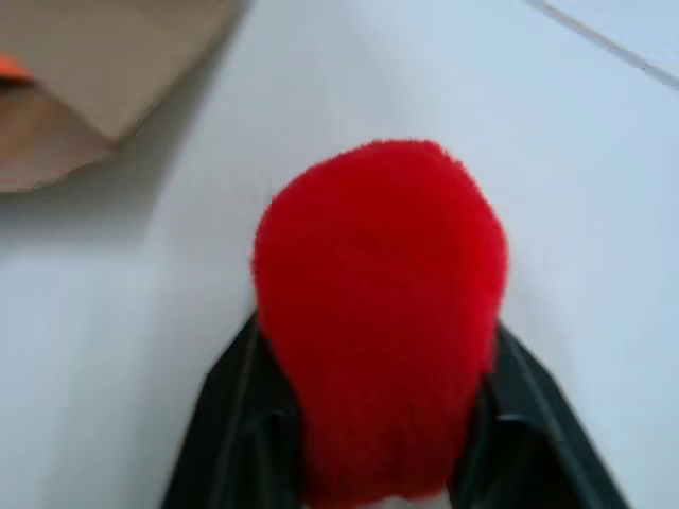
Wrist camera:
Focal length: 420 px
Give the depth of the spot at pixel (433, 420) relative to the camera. 0.058 meters.
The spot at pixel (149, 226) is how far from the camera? 0.103 meters.
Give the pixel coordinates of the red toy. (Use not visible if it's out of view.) (378, 308)
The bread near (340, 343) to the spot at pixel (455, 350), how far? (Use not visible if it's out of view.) not visible
